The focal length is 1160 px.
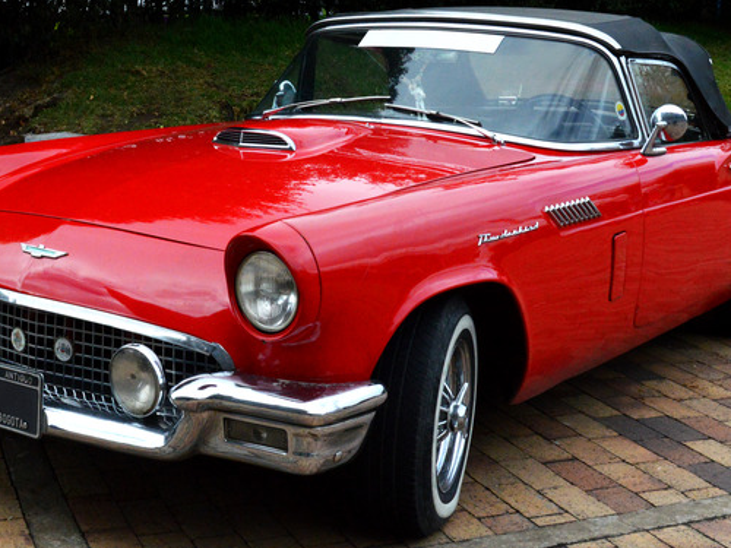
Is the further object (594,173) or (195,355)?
(594,173)

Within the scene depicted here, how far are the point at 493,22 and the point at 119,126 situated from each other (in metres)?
5.22

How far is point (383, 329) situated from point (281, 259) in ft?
1.17

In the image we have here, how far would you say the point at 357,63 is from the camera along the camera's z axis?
459cm

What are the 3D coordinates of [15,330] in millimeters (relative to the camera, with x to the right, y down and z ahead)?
(-973, 159, 3210)

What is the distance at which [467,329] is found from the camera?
3396 mm

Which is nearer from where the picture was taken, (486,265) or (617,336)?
(486,265)

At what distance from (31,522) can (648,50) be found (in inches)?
115

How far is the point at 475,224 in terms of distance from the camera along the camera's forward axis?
3.30m

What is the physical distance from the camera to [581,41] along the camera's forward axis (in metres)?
4.34

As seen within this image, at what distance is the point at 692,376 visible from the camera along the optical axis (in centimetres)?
502

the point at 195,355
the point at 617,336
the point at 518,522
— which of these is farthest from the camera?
the point at 617,336

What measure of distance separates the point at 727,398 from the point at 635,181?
1184 millimetres

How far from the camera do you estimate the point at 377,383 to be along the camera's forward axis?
3.00 m

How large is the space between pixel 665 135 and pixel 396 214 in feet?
5.39

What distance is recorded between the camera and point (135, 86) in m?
9.82

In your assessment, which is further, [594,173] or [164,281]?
[594,173]

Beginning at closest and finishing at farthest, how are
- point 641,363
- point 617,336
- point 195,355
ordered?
point 195,355, point 617,336, point 641,363

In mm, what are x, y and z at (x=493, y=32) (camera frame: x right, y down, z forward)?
(479, -904, 4359)

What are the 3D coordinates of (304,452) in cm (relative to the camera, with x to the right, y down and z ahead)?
(-15, 44, 286)

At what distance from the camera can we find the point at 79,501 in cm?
351

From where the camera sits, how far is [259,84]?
10384mm

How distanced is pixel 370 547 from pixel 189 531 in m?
0.53
